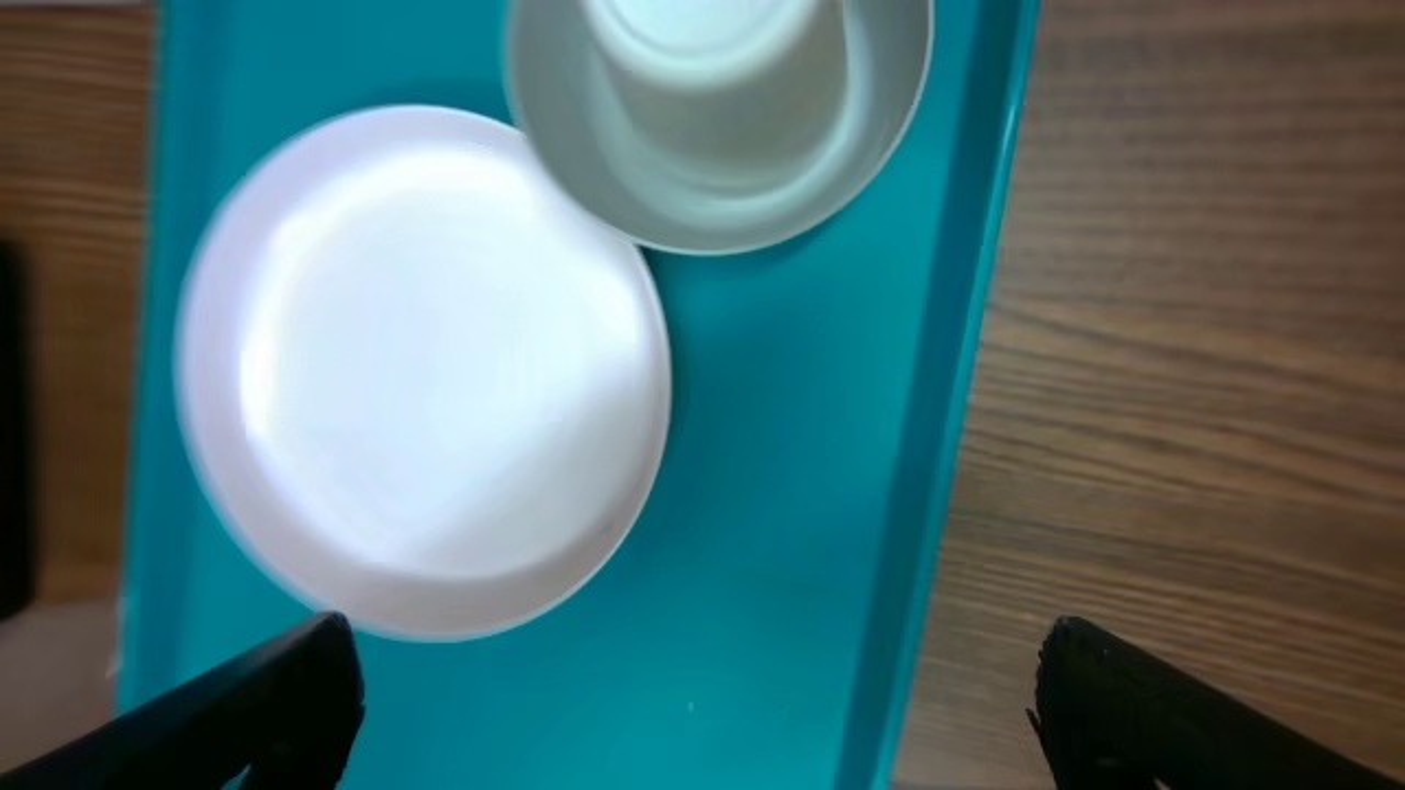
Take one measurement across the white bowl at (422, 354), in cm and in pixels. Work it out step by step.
True size ≈ 19.7 cm
Edges: (230, 193), (605, 560)
Apparent size = √((605 − 230)² + (560 − 193)²) = 525 px
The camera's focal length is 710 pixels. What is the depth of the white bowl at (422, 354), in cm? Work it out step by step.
Depth = focal length × true size / apparent size = 710 × 19.7 / 525 = 26.6 cm
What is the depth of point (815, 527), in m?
0.26
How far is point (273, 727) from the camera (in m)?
0.08
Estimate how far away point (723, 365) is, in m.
0.26
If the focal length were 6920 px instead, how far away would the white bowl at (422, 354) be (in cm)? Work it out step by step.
Depth = focal length × true size / apparent size = 6920 × 19.7 / 525 = 259.7 cm
